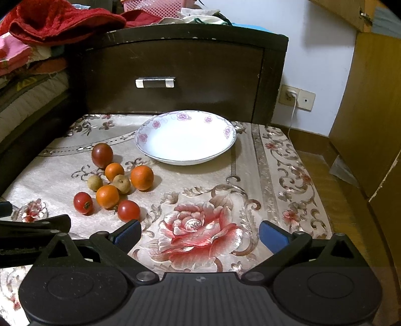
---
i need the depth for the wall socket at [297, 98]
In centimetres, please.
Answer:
69 centimetres
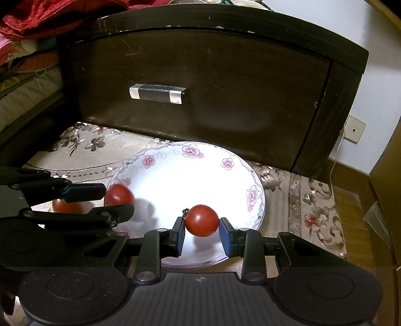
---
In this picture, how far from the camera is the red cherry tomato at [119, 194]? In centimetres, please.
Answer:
17 centimetres
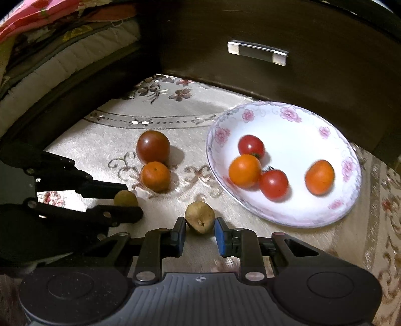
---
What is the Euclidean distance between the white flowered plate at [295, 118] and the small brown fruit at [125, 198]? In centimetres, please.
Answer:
23 centimetres
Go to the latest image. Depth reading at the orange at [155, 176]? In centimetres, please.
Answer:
18 centimetres
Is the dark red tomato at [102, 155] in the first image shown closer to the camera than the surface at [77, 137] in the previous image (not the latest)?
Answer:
Yes
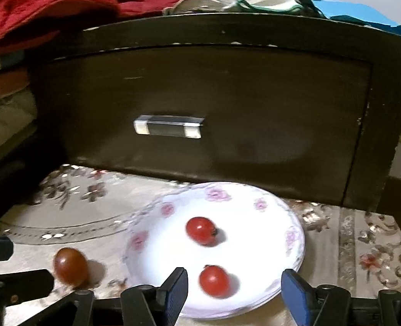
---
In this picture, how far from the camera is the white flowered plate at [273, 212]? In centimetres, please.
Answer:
30 centimetres
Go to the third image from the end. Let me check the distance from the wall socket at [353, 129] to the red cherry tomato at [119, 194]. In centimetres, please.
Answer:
73 centimetres
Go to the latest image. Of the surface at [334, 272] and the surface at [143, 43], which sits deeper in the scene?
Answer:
The surface at [143, 43]
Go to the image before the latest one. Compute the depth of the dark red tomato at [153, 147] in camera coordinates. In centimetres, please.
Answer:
19 centimetres
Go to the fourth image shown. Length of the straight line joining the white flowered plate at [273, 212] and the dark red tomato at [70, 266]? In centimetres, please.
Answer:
22 centimetres
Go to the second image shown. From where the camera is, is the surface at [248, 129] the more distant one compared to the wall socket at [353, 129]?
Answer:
No
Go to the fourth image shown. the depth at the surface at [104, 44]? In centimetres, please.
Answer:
33 centimetres
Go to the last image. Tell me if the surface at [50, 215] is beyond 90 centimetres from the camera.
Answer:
No
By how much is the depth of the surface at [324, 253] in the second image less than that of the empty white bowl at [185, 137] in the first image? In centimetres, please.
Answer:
29 centimetres
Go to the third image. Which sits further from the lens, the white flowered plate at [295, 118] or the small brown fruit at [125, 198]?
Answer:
The white flowered plate
